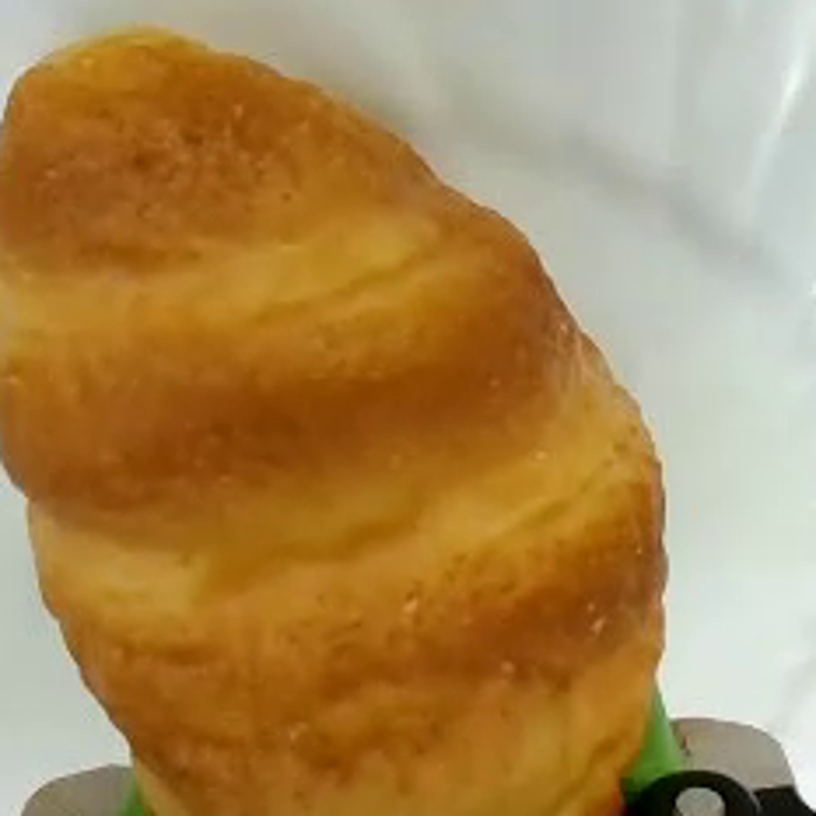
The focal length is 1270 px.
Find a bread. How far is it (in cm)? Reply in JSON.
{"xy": [341, 478], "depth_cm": 9.3}
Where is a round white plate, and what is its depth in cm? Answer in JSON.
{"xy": [782, 159], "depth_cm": 13.3}
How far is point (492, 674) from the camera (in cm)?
9.4
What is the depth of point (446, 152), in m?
0.132
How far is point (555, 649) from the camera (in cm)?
9.6
